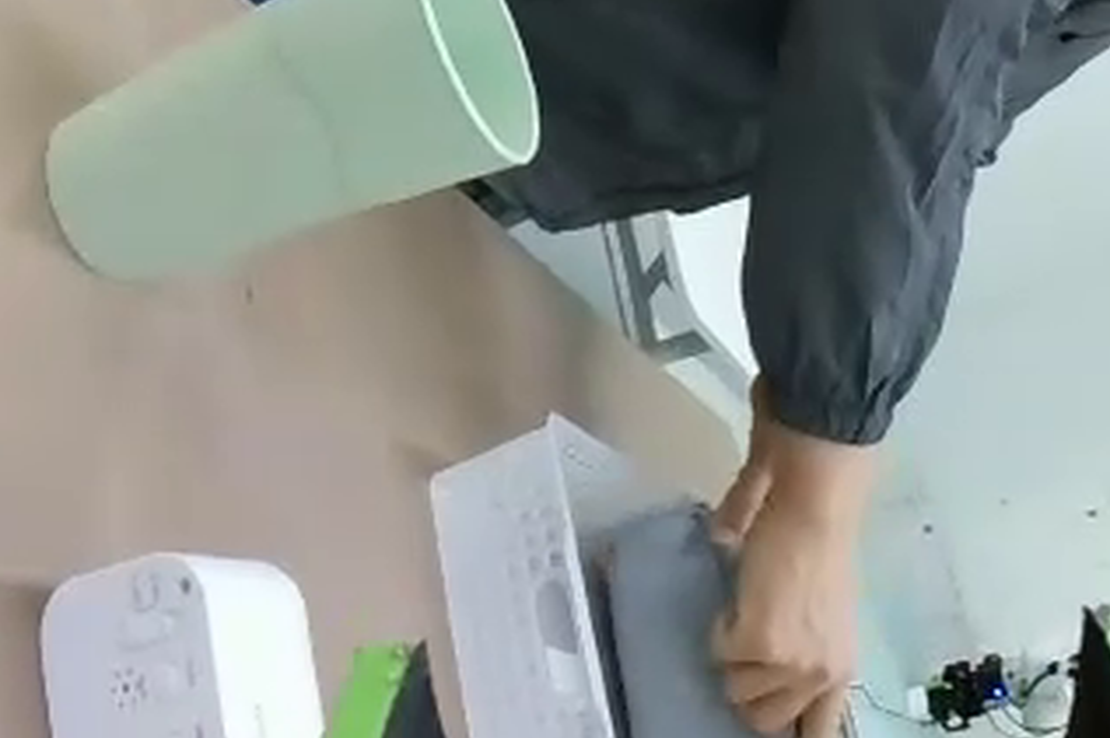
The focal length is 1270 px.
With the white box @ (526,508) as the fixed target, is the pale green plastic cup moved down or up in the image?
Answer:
Down.
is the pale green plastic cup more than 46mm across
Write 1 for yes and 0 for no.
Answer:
1
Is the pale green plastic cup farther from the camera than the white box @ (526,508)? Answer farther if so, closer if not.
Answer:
Closer.
